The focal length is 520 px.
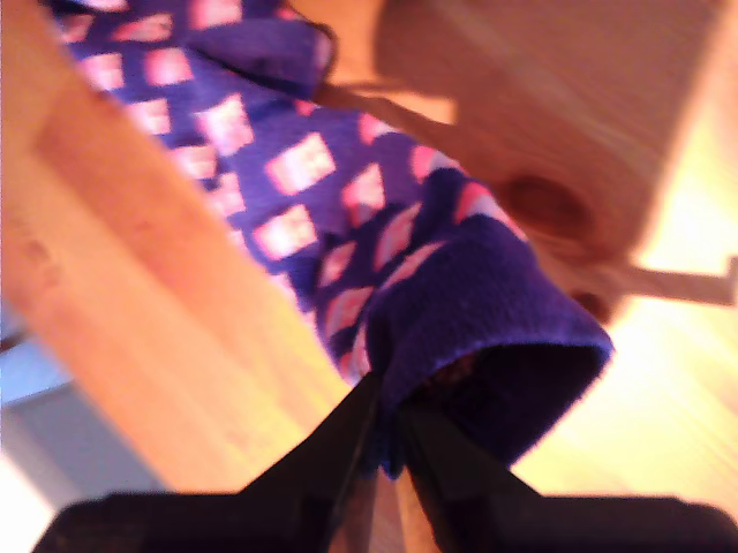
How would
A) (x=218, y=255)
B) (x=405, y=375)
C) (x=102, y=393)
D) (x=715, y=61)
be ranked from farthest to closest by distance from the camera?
(x=102, y=393), (x=218, y=255), (x=715, y=61), (x=405, y=375)

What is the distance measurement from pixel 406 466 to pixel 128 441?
0.25m

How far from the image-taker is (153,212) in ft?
0.86

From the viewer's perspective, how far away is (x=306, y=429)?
25.4 cm

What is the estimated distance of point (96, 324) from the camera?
0.937ft

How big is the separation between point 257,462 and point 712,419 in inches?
7.96

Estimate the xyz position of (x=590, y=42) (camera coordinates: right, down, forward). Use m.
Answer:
(0.076, -0.083, 0.186)

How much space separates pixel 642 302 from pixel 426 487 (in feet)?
0.48

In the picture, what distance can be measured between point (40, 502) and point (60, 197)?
0.622 feet

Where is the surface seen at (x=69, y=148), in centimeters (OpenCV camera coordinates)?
(-15.7, -6.6, 27.1)

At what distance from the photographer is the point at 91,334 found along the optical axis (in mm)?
288

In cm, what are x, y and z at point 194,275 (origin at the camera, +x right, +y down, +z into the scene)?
(-9.0, 0.0, 26.0)

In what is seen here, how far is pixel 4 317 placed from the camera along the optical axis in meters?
0.31

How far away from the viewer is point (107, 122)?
26.1 cm

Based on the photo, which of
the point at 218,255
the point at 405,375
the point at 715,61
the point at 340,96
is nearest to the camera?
the point at 405,375

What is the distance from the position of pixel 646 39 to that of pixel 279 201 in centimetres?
14.4

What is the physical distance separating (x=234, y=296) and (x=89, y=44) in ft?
0.42

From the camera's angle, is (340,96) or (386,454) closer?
(386,454)

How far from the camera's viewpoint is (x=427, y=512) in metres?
0.09

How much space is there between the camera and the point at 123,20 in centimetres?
22.6

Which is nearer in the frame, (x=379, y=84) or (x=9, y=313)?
(x=379, y=84)

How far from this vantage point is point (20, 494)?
1.065 ft
